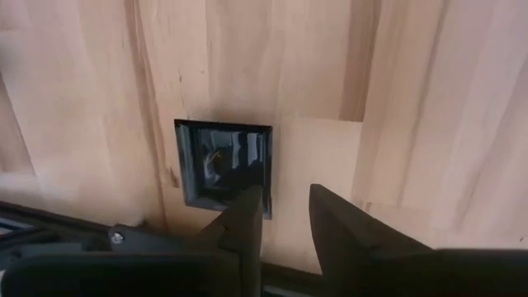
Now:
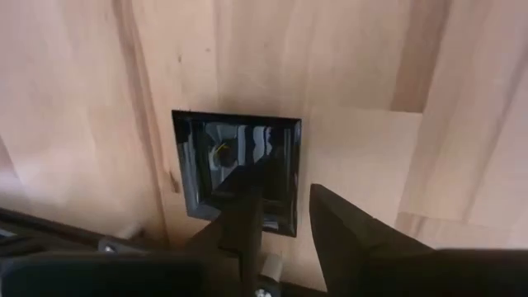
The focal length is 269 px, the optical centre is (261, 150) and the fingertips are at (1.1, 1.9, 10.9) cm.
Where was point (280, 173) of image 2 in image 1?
[257, 167]
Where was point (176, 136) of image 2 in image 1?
[177, 140]
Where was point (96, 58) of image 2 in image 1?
[113, 77]
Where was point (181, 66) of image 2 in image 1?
[181, 85]
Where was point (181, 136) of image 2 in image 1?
[181, 140]
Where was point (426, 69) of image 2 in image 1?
[362, 89]
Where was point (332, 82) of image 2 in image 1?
[296, 98]
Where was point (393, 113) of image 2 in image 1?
[341, 122]
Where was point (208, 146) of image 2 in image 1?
[202, 147]
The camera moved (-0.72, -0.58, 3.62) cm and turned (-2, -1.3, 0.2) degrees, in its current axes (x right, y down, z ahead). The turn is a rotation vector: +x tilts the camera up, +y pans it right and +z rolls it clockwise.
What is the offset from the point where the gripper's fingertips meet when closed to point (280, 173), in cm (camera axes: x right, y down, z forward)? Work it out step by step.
Match in image 1: (257, 167)
Lens distortion: small
Without the rotation = (257, 167) rotated by (2, 1.3, -0.2) degrees = (263, 158)
Disparity in x = 263 - 280 = -17 px
Pixels from centre = 263 - 261 = 2 px
Depth = (focal length * move right - pixels from centre * move ahead) / disparity = (269 * (-0.72) - 2 * 3.62) / (-17) = (-193.68 - 7.24) / (-17) = -200.92 / (-17) = 11.8 cm
Right of the camera = (x - centre x) * depth / focal length = (280 - 261) * 11.8 / 269 = 0.8 cm
Down from the camera = (y - centre y) * depth / focal length = (173 - 150) * 11.8 / 269 = 1.0 cm
From the fingertips = (right, down, depth) - fingertips = (0.8, 1.0, 11.8) - (1.1, 1.9, 10.9) = (-0.3, -0.9, 0.9) cm
Between the fingers? maybe
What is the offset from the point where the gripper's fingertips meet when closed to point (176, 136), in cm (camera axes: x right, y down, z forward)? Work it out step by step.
Match in image 1: (177, 140)
Lens distortion: small
Without the rotation = (177, 140) rotated by (2, 1.3, -0.2) degrees = (183, 131)
Disparity in x = 183 - 176 = 7 px, too small to triangulate
Depth by eye ~ 12.5 cm
Right of the camera = (x - centre x) * depth / focal length = (176 - 261) * 12.5 / 269 = -3.9 cm
Down from the camera = (y - centre y) * depth / focal length = (136 - 150) * 12.5 / 269 = -0.7 cm
From the fingertips = (right, down, depth) - fingertips = (-3.9, -0.7, 12.5) - (1.1, 1.9, 10.9) = (-5.0, -2.6, 1.6) cm
Between the fingers? no
